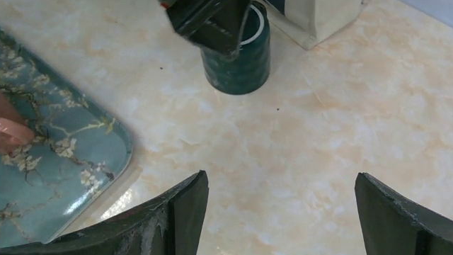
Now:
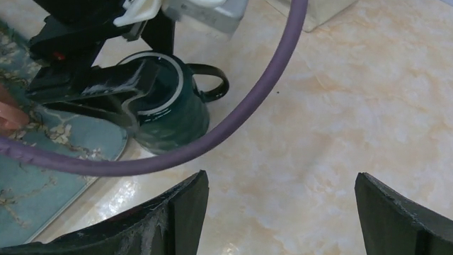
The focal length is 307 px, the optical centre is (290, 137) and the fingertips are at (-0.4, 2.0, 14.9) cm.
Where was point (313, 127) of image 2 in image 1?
[313, 144]
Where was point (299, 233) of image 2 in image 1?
[297, 249]
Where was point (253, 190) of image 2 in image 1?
[253, 206]
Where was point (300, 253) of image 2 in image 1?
out of view
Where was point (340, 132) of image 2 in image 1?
[339, 148]
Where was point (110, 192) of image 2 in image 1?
[112, 207]
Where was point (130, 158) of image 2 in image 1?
[133, 173]
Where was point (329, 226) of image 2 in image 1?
[327, 242]
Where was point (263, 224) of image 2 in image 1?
[263, 240]
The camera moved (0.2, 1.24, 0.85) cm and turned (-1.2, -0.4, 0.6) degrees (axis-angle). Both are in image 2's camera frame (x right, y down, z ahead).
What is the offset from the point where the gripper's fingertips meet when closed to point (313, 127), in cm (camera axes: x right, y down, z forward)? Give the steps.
In image 1: (313, 144)
Lens distortion: small
Corrected for the turn = (313, 144) rotated by (1.2, 0.4, -0.6) degrees = (315, 137)
Disparity in y = 137 - 127 = 10 px
Pixels from centre = 137 - 137 = 0 px
Depth = (focal length · move down - pixels from centre · move ahead) / disparity = (307 · 1.24 - 0 · 0.85) / 10 = (380.68 - 0) / 10 = 380.68 / 10 = 38.1 cm
Right of the camera = (x - centre x) · depth / focal length = (313 - 290) · 38.1 / 307 = 2.9 cm
Down from the camera = (y - centre y) · depth / focal length = (127 - 137) · 38.1 / 307 = -1.2 cm
Offset = (right, down, depth) - fingertips = (2.9, -1.2, 38.1) - (-0.4, 2.0, 14.9) = (3.3, -3.2, 23.2) cm
Would the fingertips close on that exact spot? no
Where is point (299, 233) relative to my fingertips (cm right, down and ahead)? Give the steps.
In image 1: (297, 249)
Lens distortion: small
Corrected for the turn = (297, 249) rotated by (1.2, 0.4, -0.6) degrees = (300, 242)
Disparity in y = 242 - 233 = 9 px, too small to triangulate
Depth by eye ≈ 32.6 cm
Right of the camera = (x - centre x) · depth / focal length = (299 - 290) · 32.6 / 307 = 1.0 cm
Down from the camera = (y - centre y) · depth / focal length = (233 - 137) · 32.6 / 307 = 10.2 cm
Offset = (right, down, depth) - fingertips = (1.0, 10.2, 32.6) - (-0.4, 2.0, 14.9) = (1.4, 8.2, 17.7) cm
Would the fingertips close on that exact spot? no
